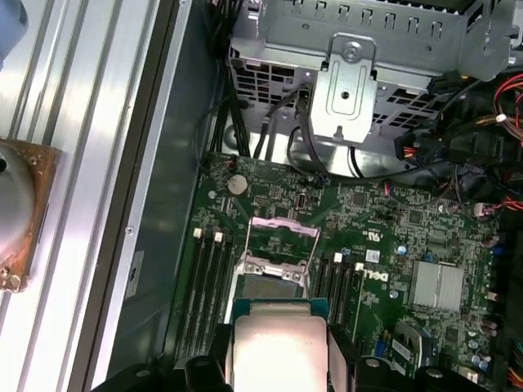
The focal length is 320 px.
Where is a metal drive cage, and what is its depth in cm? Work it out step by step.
Pixel: (351, 82)
Edges: (232, 71), (499, 71)
Span in the image = 499 - 232 = 267 px
Physical span ~ 19.9 cm
Distance = focal length * physical span / span in the image = 320 * 19.9 / 267 = 23.9 cm
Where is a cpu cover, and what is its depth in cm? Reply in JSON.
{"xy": [283, 223], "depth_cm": 27.5}
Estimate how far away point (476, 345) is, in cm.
30.8
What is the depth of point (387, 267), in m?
0.32
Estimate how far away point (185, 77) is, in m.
0.22
